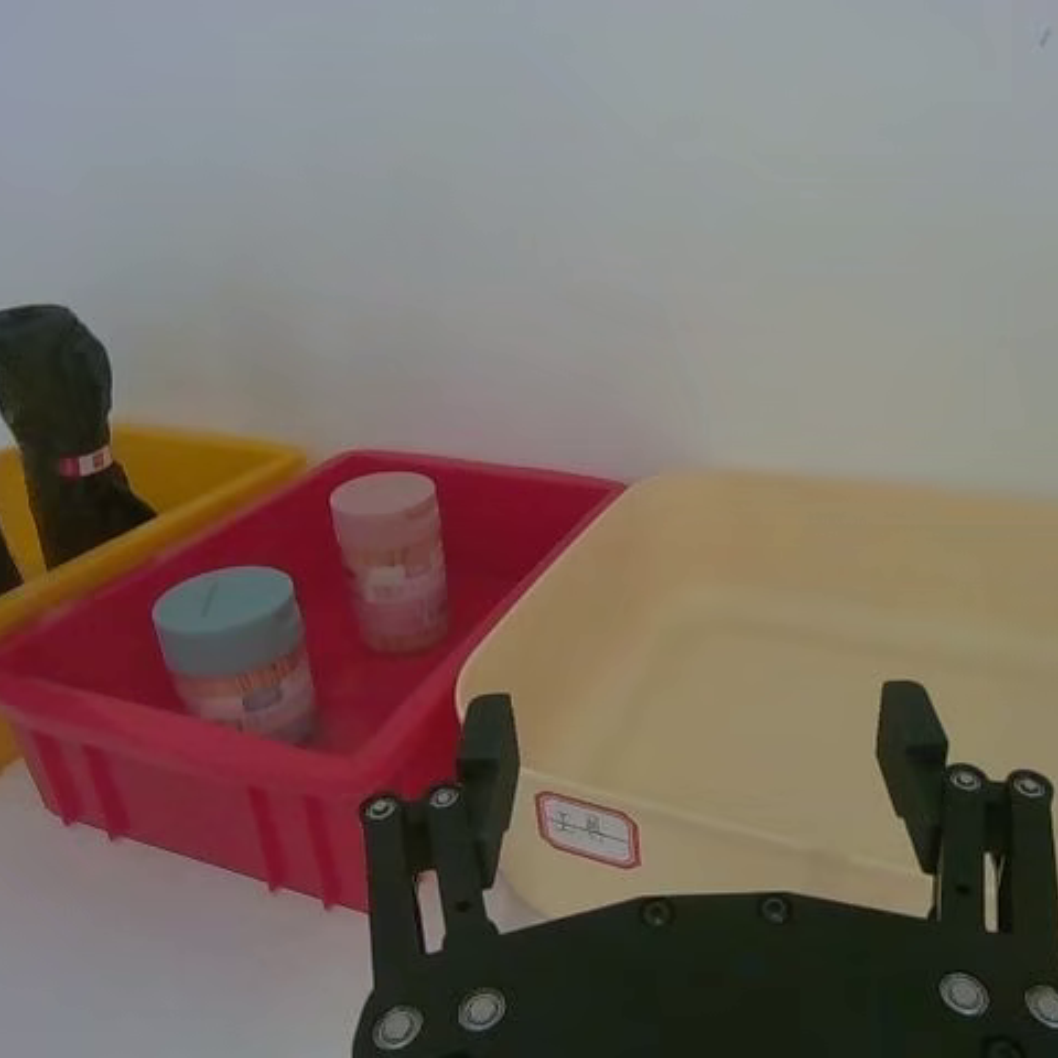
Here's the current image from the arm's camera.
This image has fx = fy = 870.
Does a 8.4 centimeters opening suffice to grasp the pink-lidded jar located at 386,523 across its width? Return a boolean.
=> true
